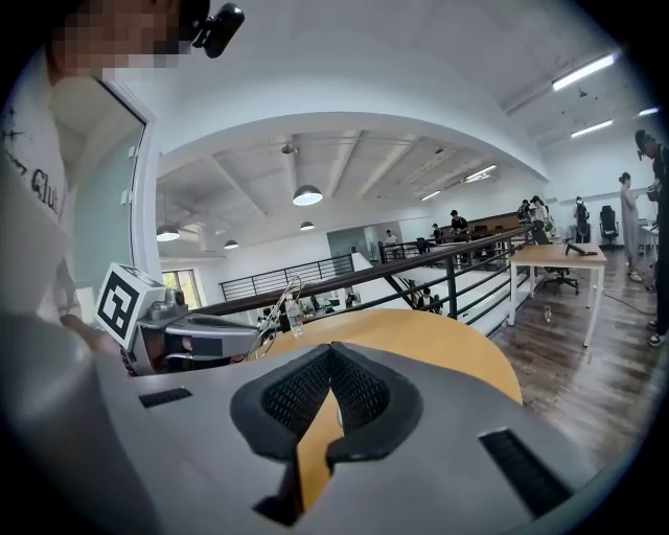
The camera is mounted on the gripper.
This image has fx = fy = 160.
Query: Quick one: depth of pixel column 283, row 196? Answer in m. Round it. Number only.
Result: 5.2
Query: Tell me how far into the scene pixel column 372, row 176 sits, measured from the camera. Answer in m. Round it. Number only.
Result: 5.1
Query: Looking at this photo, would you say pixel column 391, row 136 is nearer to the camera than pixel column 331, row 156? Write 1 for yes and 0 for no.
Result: 1
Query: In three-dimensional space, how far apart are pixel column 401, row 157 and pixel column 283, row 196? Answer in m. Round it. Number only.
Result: 4.0
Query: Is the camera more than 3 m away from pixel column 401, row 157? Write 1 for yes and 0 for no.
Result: 1
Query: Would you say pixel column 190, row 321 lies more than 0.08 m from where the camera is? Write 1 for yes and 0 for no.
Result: 1
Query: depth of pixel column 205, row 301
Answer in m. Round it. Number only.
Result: 5.1
